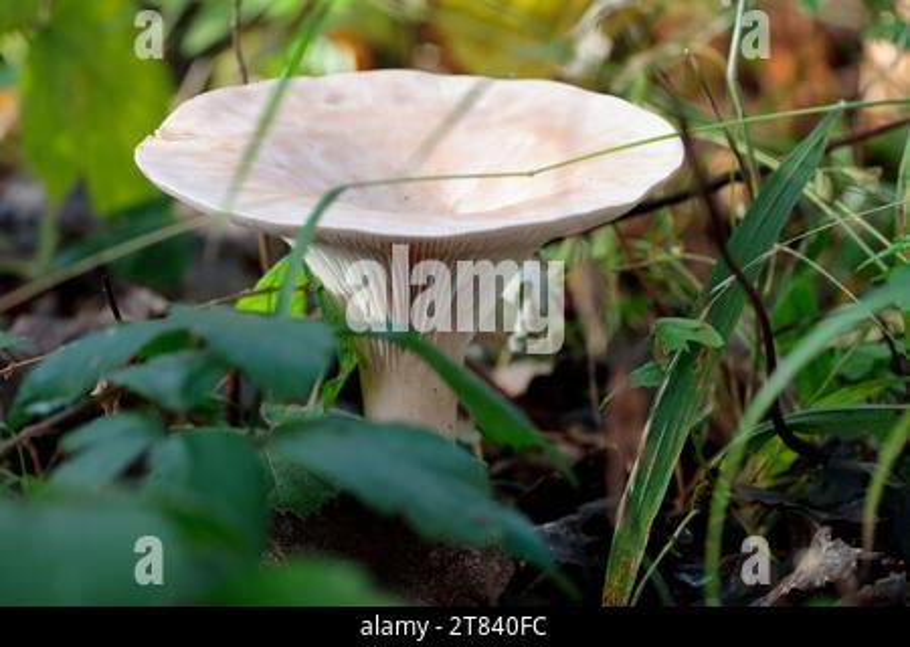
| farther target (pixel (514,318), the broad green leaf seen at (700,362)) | pixel (514,318) |
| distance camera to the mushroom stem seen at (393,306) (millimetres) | 530 |
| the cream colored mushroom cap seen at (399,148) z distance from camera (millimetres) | 570 |
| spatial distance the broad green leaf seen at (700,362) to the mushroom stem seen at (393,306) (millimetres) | 85 |
